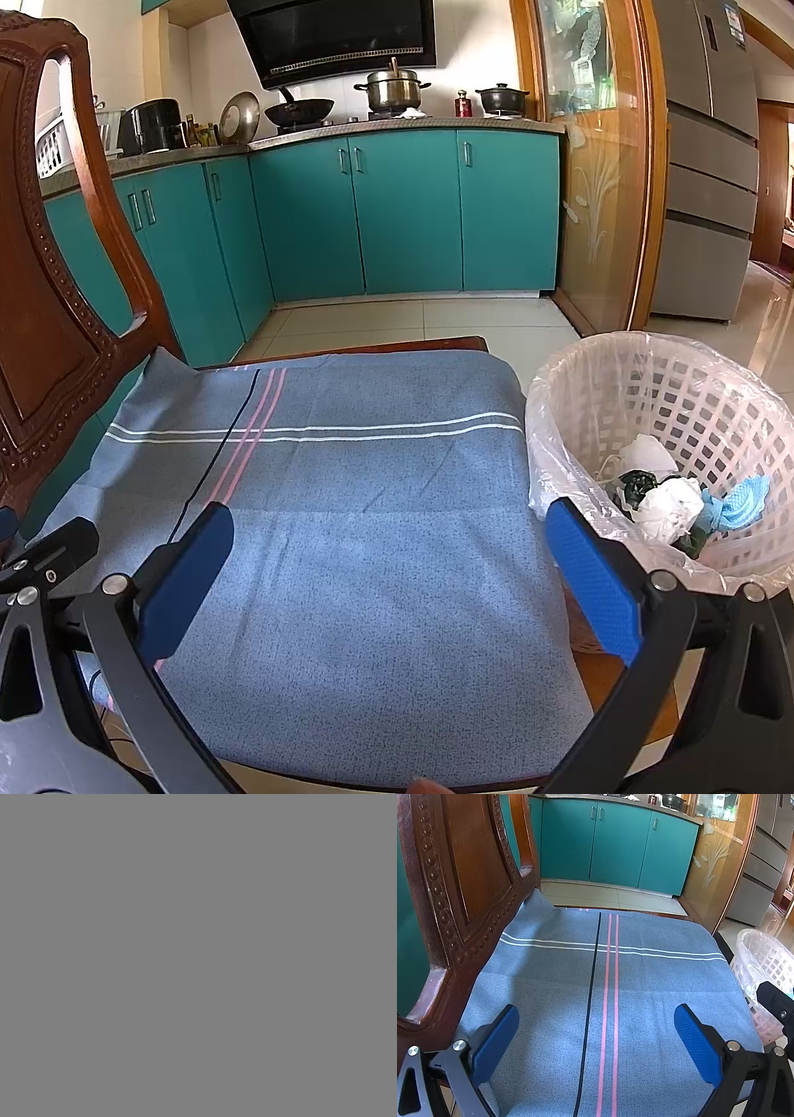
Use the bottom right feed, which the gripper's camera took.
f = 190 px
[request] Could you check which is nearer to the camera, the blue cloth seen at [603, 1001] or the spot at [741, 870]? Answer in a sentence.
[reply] From the camera's viewpoint, the closer of the blue cloth seen at [603, 1001] and the spot at [741, 870] is the blue cloth seen at [603, 1001].
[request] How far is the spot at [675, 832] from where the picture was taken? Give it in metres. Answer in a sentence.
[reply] Seen from the camera, the spot at [675, 832] lies at a depth of 1.184 m.
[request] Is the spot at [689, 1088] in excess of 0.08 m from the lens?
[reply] yes
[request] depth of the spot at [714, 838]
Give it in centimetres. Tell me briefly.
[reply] The spot at [714, 838] is at a depth of 99.2 cm.
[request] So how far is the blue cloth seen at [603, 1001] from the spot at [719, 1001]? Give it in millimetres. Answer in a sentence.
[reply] In the real scene, the blue cloth seen at [603, 1001] and the spot at [719, 1001] are separated by 186 mm, point to point.
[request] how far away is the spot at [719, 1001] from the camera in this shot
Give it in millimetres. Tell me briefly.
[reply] The spot at [719, 1001] sits 246 mm from the camera.
